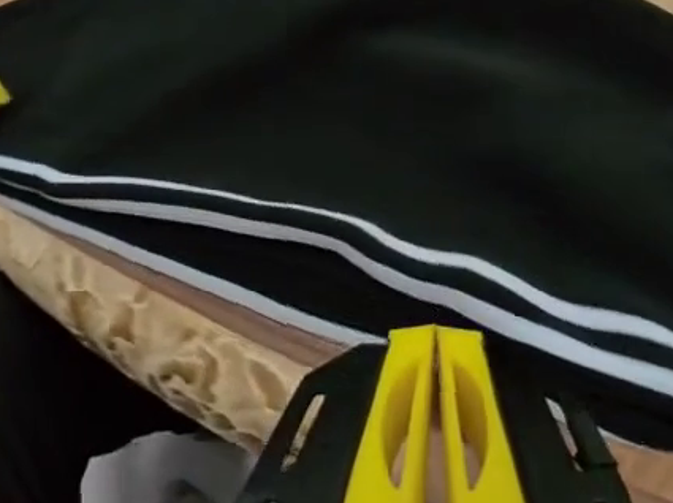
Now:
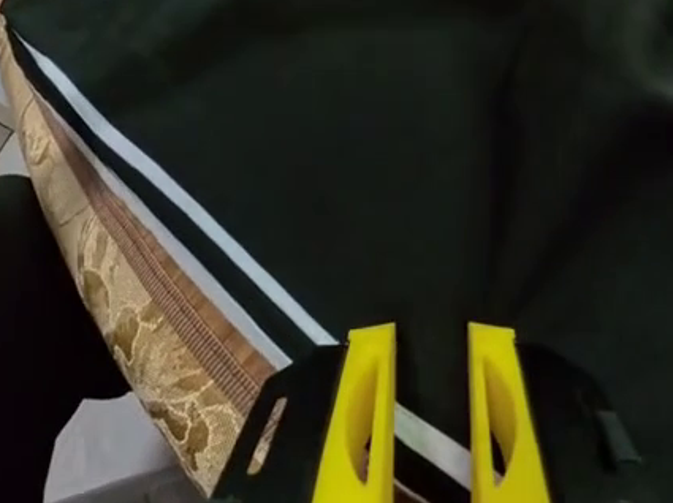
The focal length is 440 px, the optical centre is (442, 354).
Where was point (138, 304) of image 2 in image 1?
[128, 293]
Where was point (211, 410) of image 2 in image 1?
[215, 344]
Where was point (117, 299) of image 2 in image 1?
[108, 298]
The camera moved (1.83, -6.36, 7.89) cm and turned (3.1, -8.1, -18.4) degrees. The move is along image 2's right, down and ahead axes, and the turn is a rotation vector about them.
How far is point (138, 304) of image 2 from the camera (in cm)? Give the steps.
Match in image 1: (128, 293)
Lens distortion: too large to triangulate
Depth by eye ≈ 23.4 cm
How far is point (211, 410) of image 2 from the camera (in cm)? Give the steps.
Match in image 1: (215, 344)
Lens distortion: too large to triangulate
Depth by eye ≈ 21.6 cm
